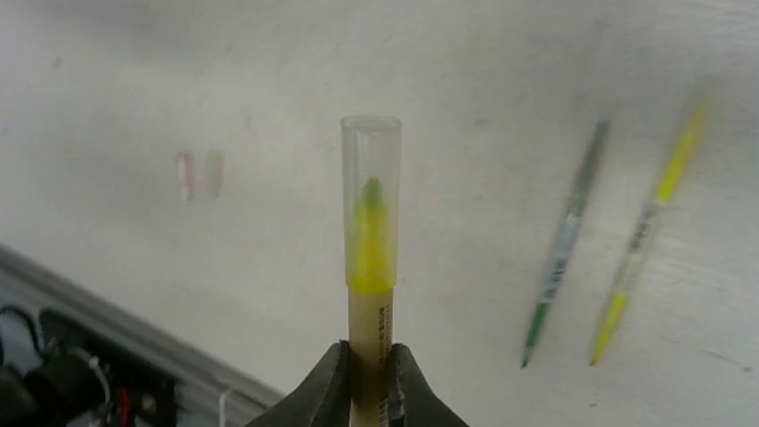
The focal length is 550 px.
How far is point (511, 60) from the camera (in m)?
0.26
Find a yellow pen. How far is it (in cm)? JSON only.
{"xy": [663, 193], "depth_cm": 24.3}
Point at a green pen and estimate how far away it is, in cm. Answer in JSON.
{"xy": [568, 232], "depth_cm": 26.8}
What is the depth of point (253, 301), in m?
0.41
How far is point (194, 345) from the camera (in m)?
0.47
